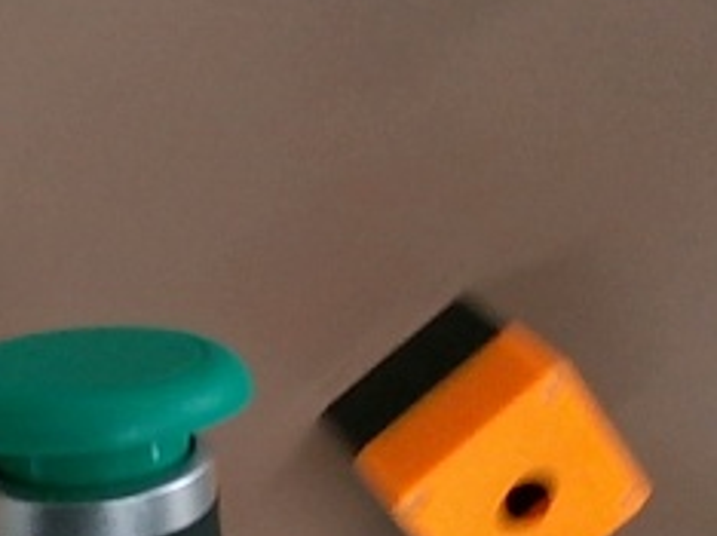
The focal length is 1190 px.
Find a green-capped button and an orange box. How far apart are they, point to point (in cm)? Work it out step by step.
Green-capped button: at (84, 467), depth ≈ 13.2 cm
Orange box: at (491, 467), depth ≈ 39.4 cm
Difference across the image ≈ 11.8 cm
Depth difference = 39.4 − 13.2 = 26.2 cm
Distance = √(difference across the image² + depth difference²) = √(11.8² + 26.2²) = 28.7 cm
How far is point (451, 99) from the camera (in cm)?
40.8
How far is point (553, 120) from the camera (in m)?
0.42
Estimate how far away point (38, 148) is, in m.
0.37
